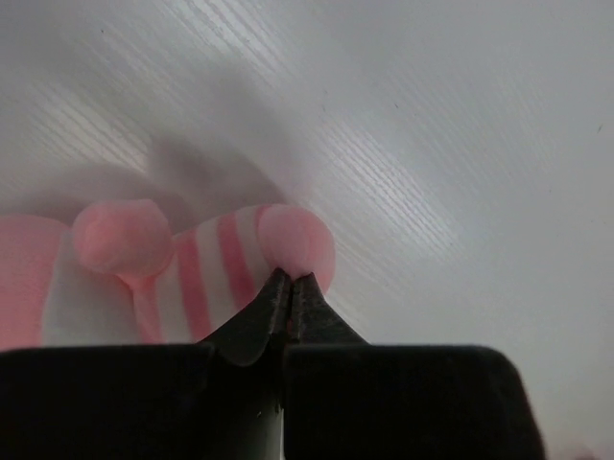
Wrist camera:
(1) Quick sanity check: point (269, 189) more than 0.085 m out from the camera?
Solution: Yes.
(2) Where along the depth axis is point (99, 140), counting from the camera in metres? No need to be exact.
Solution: 0.17 m.
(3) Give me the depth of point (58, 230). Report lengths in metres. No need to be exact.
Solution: 0.17 m.
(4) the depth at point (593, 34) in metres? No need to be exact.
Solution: 0.20 m.
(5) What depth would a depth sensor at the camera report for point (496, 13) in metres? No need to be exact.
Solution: 0.18 m.
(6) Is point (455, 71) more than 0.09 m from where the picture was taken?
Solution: Yes.
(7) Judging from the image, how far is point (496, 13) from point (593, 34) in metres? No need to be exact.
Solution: 0.06 m.
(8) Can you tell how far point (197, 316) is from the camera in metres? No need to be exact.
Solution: 0.17 m.
